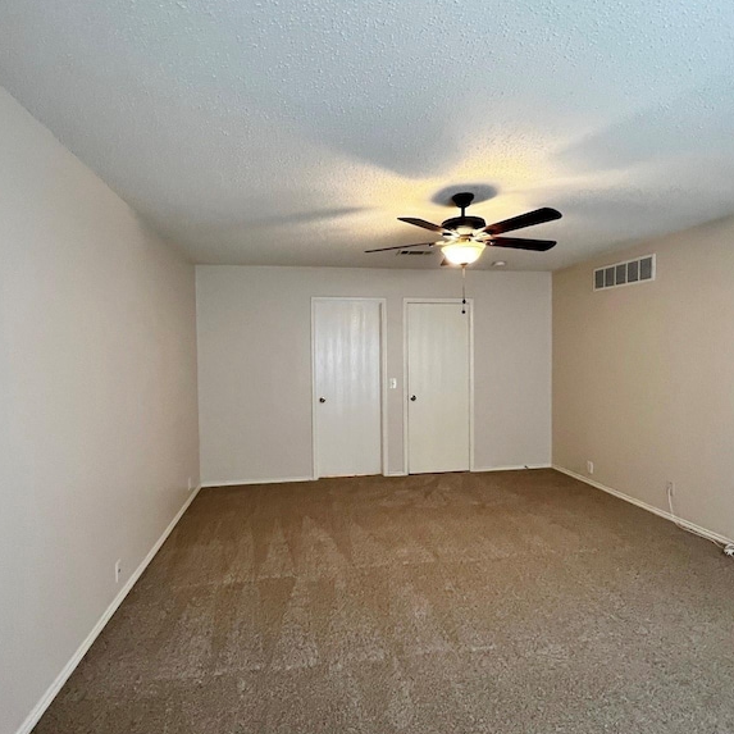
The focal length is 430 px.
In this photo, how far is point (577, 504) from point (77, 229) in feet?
14.4

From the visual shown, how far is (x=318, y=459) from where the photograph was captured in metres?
4.91

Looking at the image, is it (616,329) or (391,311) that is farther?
(391,311)

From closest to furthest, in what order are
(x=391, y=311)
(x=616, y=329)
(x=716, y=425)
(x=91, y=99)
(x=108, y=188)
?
(x=91, y=99), (x=108, y=188), (x=716, y=425), (x=616, y=329), (x=391, y=311)

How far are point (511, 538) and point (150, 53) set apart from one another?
3.54 m

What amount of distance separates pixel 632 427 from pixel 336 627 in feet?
10.8

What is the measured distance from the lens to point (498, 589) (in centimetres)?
261

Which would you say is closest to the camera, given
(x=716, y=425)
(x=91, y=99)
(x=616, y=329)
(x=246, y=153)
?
(x=91, y=99)

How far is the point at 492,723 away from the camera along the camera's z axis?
166cm

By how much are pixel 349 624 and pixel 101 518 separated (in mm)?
1448

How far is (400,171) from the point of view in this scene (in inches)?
91.3

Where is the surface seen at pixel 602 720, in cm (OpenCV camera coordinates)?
(92, 138, 167)

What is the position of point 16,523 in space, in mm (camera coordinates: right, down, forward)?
(-1307, 583, 1582)

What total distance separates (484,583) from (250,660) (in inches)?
57.3

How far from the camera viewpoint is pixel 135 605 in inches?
97.5

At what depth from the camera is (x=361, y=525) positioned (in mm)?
3612

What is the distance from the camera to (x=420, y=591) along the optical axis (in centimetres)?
261

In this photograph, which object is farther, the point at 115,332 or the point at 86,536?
the point at 115,332

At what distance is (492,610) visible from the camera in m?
2.40

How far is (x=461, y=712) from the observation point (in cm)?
171

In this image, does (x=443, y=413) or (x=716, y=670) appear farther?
(x=443, y=413)

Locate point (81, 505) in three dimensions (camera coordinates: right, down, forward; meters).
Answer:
(-1.39, 0.68, 2.08)

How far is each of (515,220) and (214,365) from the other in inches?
138
